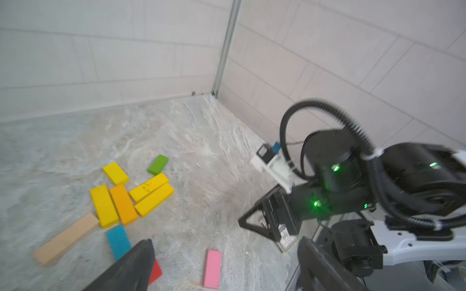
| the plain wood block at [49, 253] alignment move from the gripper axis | Left: 294 mm, down: 171 mm. |
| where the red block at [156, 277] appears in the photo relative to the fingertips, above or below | Below. |
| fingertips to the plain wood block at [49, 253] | 357 mm. |
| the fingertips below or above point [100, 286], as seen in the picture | Above. |
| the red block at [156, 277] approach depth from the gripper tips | 102 mm. |
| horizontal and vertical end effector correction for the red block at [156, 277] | Left: 125 mm, down: 227 mm. |
